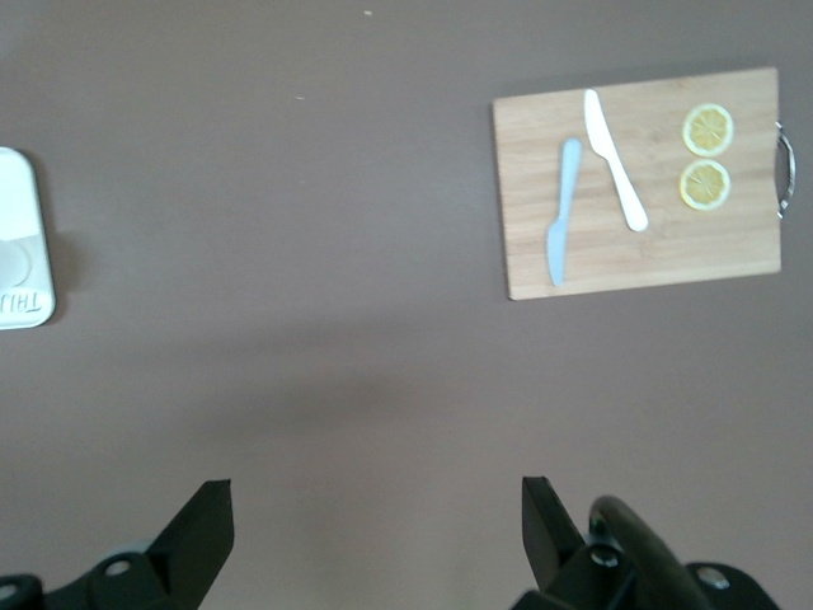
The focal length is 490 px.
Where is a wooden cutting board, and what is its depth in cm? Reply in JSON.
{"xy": [687, 244], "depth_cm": 59.3}
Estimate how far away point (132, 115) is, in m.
0.595
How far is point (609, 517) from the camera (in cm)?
10.8
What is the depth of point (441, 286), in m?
0.612
